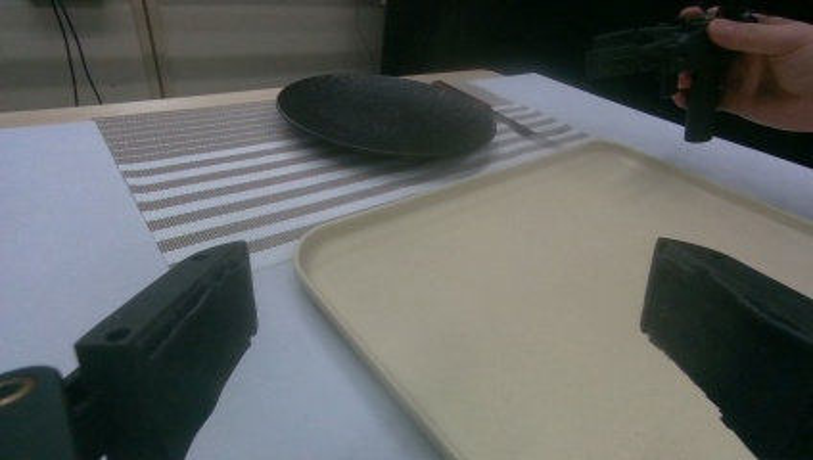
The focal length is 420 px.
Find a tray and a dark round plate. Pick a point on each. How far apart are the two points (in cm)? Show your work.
Tray: pixel (476, 282), depth ≈ 24.3 cm
Dark round plate: pixel (376, 114), depth ≈ 42.8 cm
Offset across the image ≈ 16.7 cm
Depth offset = 42.8 − 24.3 = 18.5 cm
Straight-line distance = √(offset across the image² + depth offset²) = √(16.7² + 18.5²) = 24.9 cm
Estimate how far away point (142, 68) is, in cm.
128.3
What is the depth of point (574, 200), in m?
0.342
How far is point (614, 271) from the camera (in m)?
0.270
